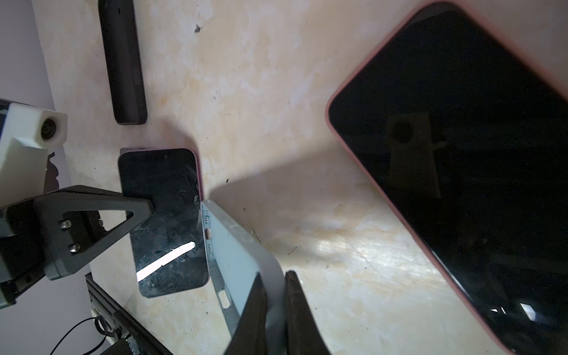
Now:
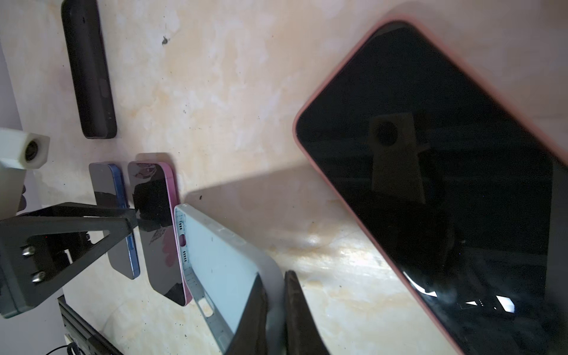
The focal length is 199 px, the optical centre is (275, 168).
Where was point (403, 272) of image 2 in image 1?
[433, 254]
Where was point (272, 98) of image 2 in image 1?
[304, 83]
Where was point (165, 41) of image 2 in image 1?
[198, 29]
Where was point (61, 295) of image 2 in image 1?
[88, 273]
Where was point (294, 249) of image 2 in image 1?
[319, 231]
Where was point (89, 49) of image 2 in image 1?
[123, 38]
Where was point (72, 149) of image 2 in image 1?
[103, 135]
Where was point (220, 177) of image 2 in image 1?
[247, 161]
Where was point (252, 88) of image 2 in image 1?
[283, 73]
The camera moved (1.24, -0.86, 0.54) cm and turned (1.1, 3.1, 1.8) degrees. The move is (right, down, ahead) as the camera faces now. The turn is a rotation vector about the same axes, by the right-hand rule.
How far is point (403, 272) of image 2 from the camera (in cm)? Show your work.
Same point in image 1: (433, 254)
Lens distortion: small, but non-square pixels can throw off triangulation
Estimated depth ≈ 9.8 cm
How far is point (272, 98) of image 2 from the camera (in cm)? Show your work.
Same point in image 1: (304, 83)
Lens distortion: small
Without the rotation = (304, 83) rotated by (-1.1, -3.1, -1.8) degrees = (290, 87)
Disparity in x = 290 − 272 = 18 px
Pixels from centre = 290 − 275 = 15 px
Depth = (focal length × move right − pixels from centre × move ahead) ÷ disparity = (199 × 1.24 − 15 × 0.54) ÷ 18 = (246.76 − 8.1) ÷ 18 = 238.66 ÷ 18 = 13.3 cm
